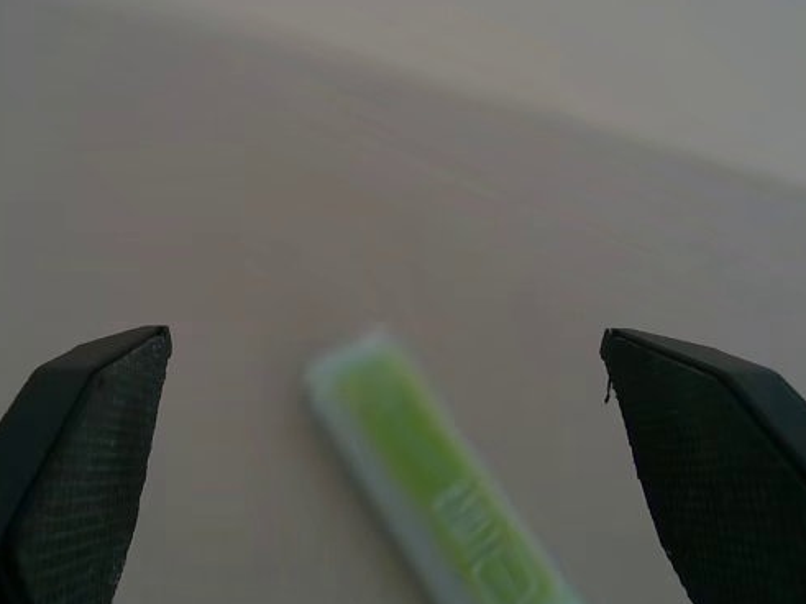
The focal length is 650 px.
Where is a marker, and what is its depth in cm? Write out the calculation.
Pixel: (457, 532)
Edge pixels: (410, 567), (509, 502)
Span in pixels = sqrt((509 - 410)**2 + (567 - 502)**2) = 118 px
Physical span ~ 2.9 cm
Depth = focal length * physical span / span in pixels = 650 * 2.9 / 118 = 16.0 cm
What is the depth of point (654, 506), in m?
0.086
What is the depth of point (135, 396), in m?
0.087
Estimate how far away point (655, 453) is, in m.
0.085
